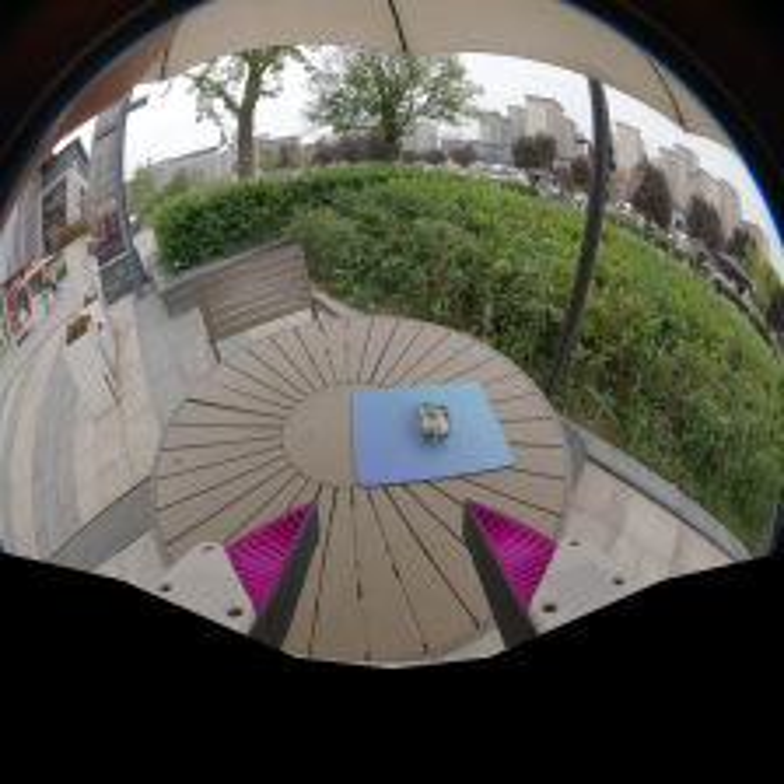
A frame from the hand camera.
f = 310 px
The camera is 415 mm above the table.
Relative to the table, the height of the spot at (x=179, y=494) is 0 mm.
